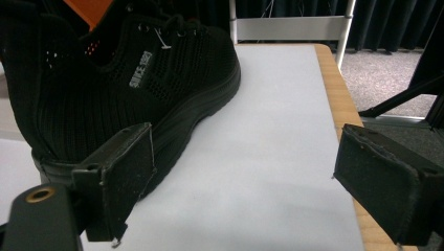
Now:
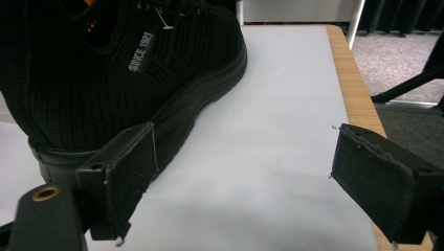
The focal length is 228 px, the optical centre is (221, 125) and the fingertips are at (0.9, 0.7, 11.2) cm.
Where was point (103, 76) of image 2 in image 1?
[105, 92]
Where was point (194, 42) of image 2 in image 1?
[190, 60]
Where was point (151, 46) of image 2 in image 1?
[150, 64]
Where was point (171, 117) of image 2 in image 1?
[168, 131]
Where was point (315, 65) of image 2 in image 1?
[305, 81]
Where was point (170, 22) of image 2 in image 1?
[168, 42]
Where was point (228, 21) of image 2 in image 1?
[223, 40]
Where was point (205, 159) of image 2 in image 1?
[202, 171]
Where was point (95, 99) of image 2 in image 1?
[98, 114]
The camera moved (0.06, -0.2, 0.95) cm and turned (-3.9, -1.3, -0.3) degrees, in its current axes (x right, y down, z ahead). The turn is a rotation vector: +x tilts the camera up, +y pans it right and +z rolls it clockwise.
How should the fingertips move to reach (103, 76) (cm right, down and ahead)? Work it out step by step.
Match in image 1: (105, 92)
Lens distortion: small
With the camera's turn undone = (105, 92) rotated by (3.9, 1.3, 0.3) degrees = (110, 76)
Parallax in x = 110 - 103 = 7 px, too small to triangulate
Estimated depth ~ 14.9 cm
Right of the camera = (x - centre x) * depth / focal length = (103 - 221) * 14.9 / 228 = -7.7 cm
Down from the camera = (y - centre y) * depth / focal length = (76 - 125) * 14.9 / 228 = -3.2 cm
Offset = (right, down, depth) - fingertips = (-7.7, -3.2, 14.9) - (0.9, 0.7, 11.2) = (-8.6, -3.9, 3.7) cm
If I closed now, would that point be between the fingertips? no
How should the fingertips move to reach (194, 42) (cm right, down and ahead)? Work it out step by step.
Match in image 1: (190, 60)
Lens distortion: small
With the camera's turn undone = (190, 60) rotated by (3.9, 1.3, 0.3) degrees = (195, 43)
Parallax in x = 195 - 194 = 1 px, too small to triangulate
Estimated depth ~ 19.9 cm
Right of the camera = (x - centre x) * depth / focal length = (194 - 221) * 19.9 / 228 = -2.4 cm
Down from the camera = (y - centre y) * depth / focal length = (42 - 125) * 19.9 / 228 = -7.2 cm
Offset = (right, down, depth) - fingertips = (-2.4, -7.2, 19.9) - (0.9, 0.7, 11.2) = (-3.3, -7.9, 8.7) cm
If I closed now, would that point be between the fingertips? no
